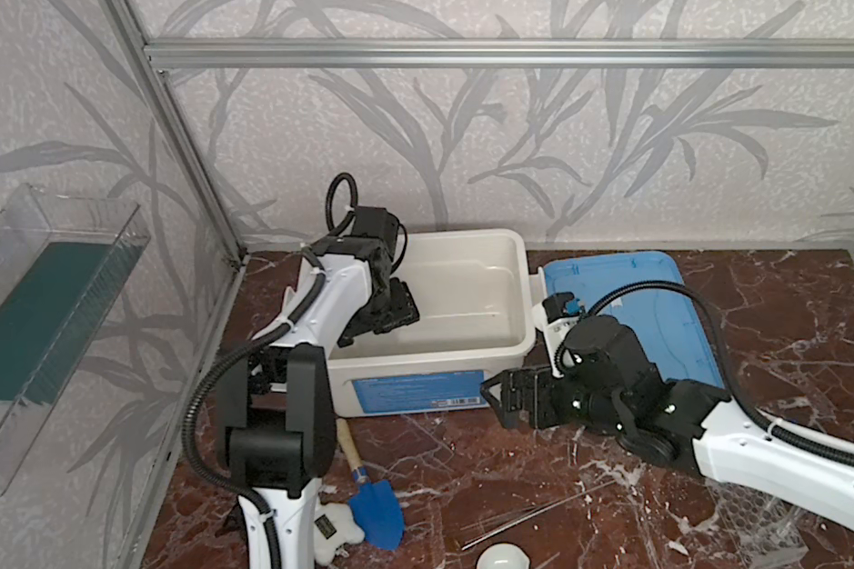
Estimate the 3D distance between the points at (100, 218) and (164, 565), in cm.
46.5
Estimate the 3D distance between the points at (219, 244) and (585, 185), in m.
0.675
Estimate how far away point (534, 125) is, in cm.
109.1
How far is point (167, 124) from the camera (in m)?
1.029
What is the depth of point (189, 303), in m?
1.136
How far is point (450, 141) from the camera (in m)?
1.109
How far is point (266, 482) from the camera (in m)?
0.623
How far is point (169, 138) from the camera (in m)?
1.047
